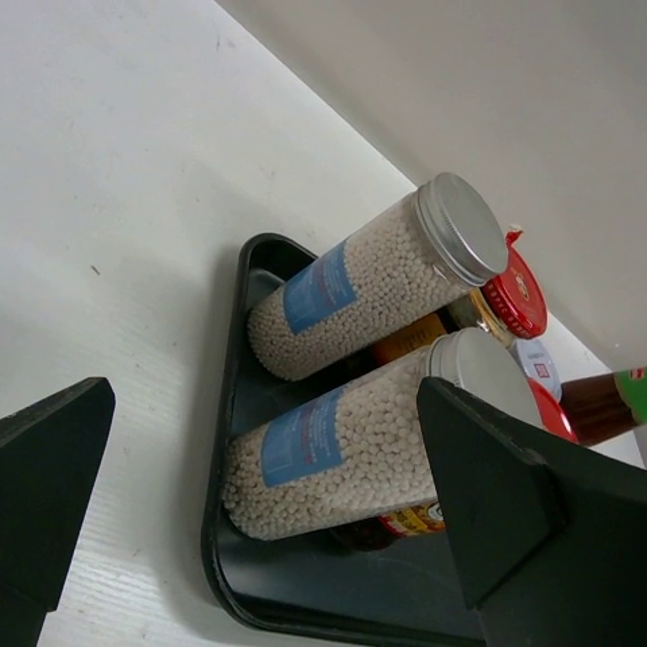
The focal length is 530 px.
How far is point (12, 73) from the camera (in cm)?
30.0
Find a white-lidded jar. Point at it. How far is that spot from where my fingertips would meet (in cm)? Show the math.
Where the fingertips would meet: at (263, 389), depth ≈ 14.9 cm
White-lidded jar: at (434, 245), depth ≈ 24.2 cm
Forward = object depth - fingertip depth = 24.2 - 14.9 = 9.3 cm
Right of the fingertips ≈ 7.6 cm
Down from the fingertips ≈ -5.6 cm
Straight-line distance = √(forward² + right² + down²) = √(9.3² + 7.6² + (-5.6)²) = 13.3 cm
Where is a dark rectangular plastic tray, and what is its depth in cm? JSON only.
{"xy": [303, 585], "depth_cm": 28.3}
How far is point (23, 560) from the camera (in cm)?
10.0
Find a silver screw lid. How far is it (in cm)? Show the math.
Position in the image: (458, 223)
Edges: (430, 180), (494, 277)
Size in pixels = √((494 - 430)² + (277 - 180)²) = 116 px
Physical size ≈ 5.5 cm
Distance from the camera = focal length · physical size / size in pixels = 530 · 5.5 / 116 = 25.1 cm
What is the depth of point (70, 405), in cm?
12.1
